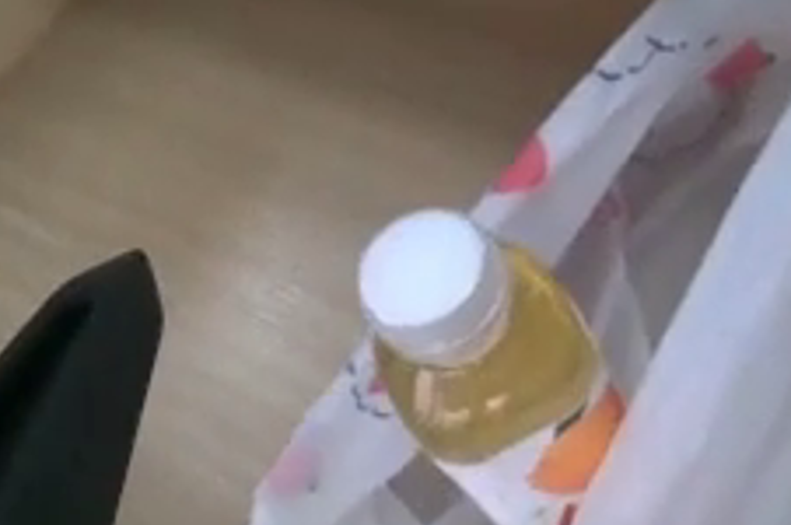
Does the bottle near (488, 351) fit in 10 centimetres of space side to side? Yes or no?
Yes
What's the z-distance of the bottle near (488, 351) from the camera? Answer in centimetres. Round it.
Around 30 centimetres
